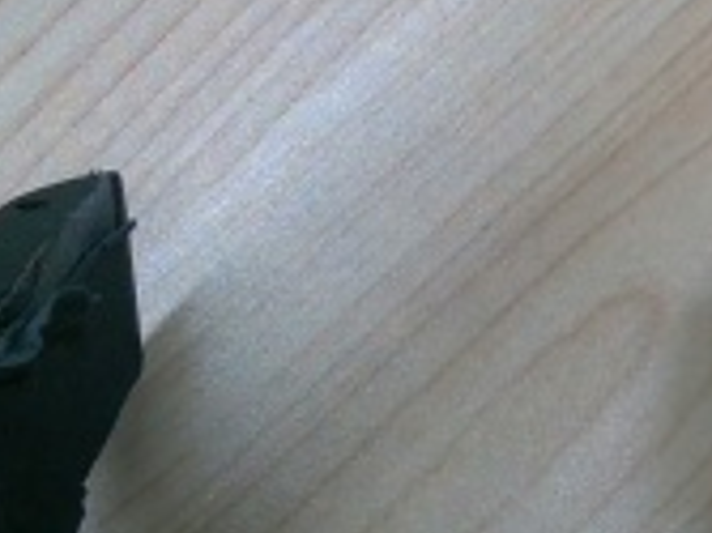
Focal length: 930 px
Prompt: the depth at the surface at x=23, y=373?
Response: 2.7 inches

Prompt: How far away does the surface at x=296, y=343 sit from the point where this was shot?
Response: 4.1 inches

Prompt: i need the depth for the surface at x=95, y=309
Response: 3.2 inches

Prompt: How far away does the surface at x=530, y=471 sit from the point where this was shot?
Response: 3.8 inches

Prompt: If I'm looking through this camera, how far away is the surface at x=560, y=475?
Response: 3.8 inches

